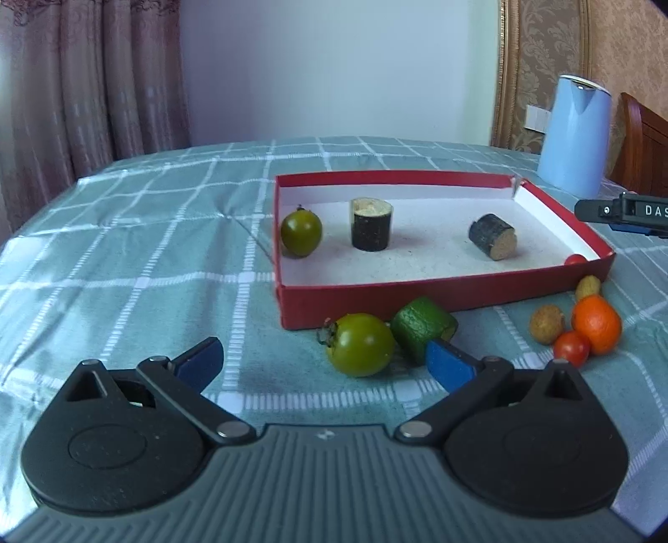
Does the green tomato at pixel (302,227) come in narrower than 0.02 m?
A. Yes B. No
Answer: B. No
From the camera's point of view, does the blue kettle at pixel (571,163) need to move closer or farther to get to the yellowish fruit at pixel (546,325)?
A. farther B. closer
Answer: B. closer
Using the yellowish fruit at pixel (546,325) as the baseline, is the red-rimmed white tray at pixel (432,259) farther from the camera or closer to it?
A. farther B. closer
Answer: A. farther
